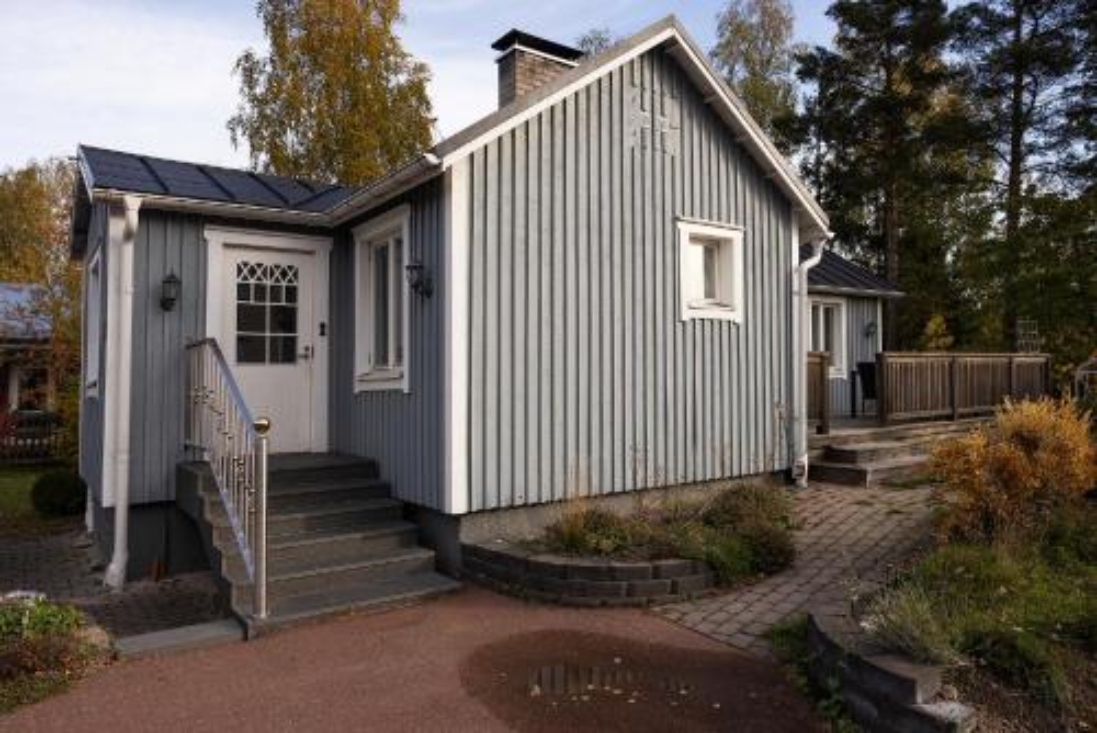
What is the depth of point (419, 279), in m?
6.891
